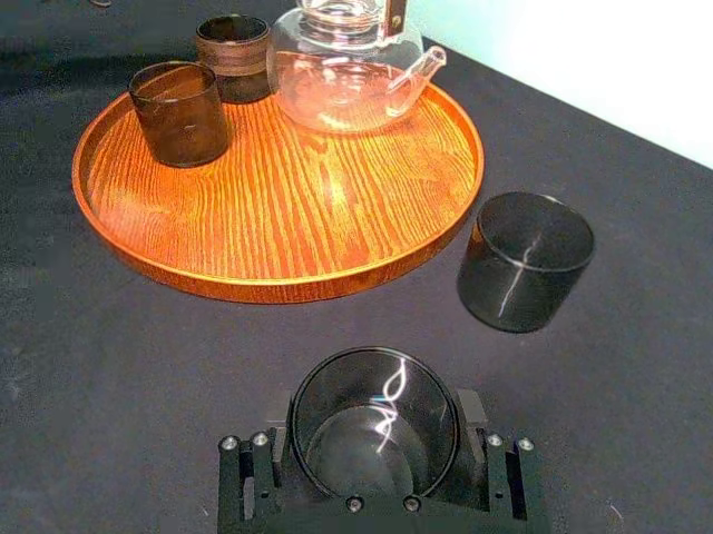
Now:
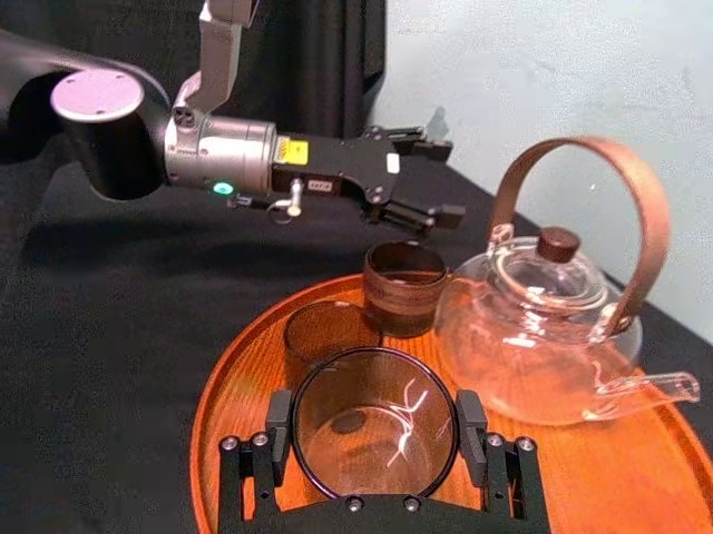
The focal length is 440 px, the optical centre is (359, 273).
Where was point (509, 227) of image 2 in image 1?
out of view
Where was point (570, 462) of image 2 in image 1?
[386, 152]
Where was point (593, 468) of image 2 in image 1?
[401, 152]
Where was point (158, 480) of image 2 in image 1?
[55, 227]
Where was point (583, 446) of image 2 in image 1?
[395, 142]
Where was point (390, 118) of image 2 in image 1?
out of view
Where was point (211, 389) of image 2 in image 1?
[79, 159]
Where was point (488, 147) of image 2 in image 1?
out of view
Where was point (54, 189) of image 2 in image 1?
out of view
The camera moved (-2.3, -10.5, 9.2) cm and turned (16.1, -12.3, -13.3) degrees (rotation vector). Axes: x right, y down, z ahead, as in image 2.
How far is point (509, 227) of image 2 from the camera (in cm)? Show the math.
In image 1: out of view, so can't triangulate
Estimated depth ~ 34.3 cm
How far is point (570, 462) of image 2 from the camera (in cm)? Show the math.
In image 1: (386, 152)
Lens distortion: small
Without the rotation = (386, 152) rotated by (-16.1, 12.3, 13.3) degrees = (494, 296)
Parallax in y = 296 - 462 = -166 px
Pixels from centre = 296 - 273 = 23 px
Depth = (focal length * move down - pixels from centre * move ahead) / parallax = (440 * (-10.5) - 23 * 9.2) / (-166) = (-4620 - 211.6) / (-166) = -4831.6 / (-166) = 29.1 cm
